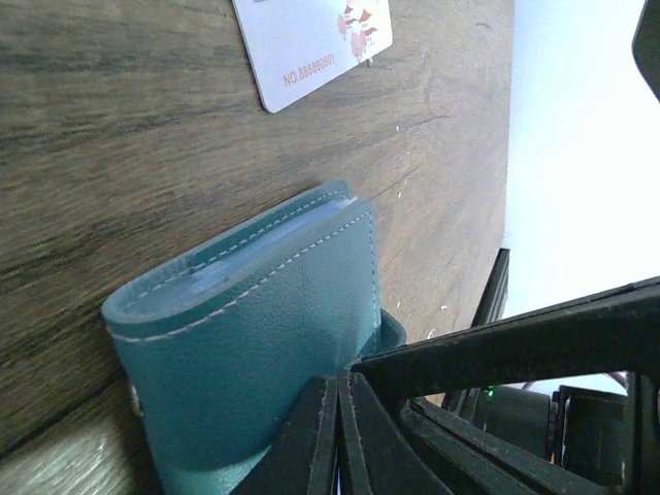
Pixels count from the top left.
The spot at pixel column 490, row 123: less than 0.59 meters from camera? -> Yes.
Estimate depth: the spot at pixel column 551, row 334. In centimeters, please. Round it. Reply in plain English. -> In camera coordinates, the spot at pixel column 551, row 334 has a depth of 7 centimeters.
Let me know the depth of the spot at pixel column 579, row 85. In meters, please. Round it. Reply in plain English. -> From the lens, the spot at pixel column 579, row 85 is about 0.50 meters away.
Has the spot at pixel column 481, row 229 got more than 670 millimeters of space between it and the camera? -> No.
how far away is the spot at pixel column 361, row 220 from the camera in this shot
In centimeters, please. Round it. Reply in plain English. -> The camera is separated from the spot at pixel column 361, row 220 by 10 centimeters.
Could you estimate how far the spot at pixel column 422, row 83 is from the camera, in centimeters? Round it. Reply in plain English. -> The spot at pixel column 422, row 83 appears at a camera distance of 19 centimeters.
